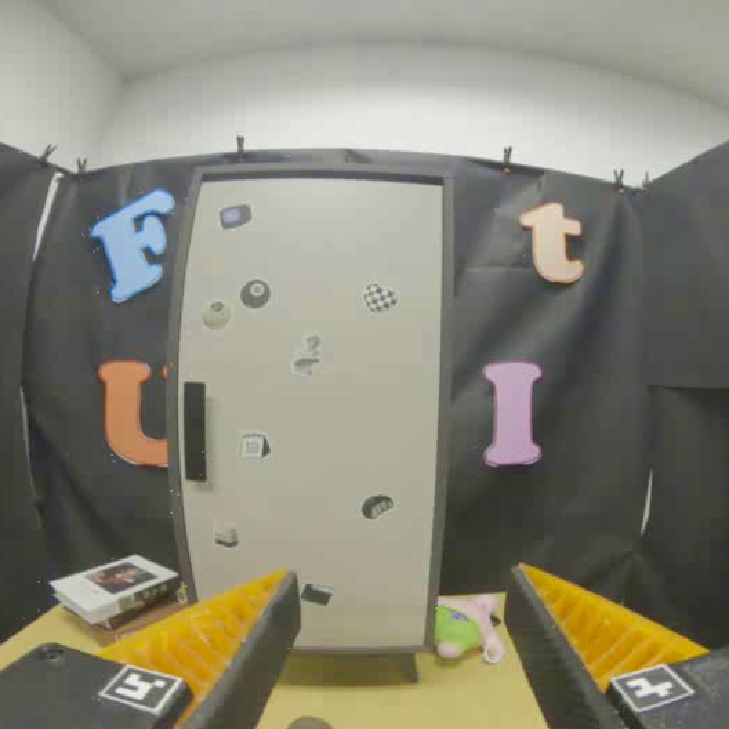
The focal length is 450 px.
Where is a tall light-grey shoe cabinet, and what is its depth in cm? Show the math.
Position in the image: (314, 410)
Opposite edges: (176, 406), (439, 416)
Apparent size = √((439 − 176)² + (416 − 406)²) = 263 px
Actual size ≈ 36.6 cm
Depth = focal length × actual size ÷ apparent size = 450 × 36.6 ÷ 263 = 62.6 cm
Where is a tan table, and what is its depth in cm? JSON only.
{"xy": [449, 728], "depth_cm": 51.2}
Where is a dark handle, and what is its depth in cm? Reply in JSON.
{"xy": [195, 430], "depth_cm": 57.3}
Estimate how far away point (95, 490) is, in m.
0.992
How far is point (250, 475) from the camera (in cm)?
58.5
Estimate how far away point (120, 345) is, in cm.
102.9
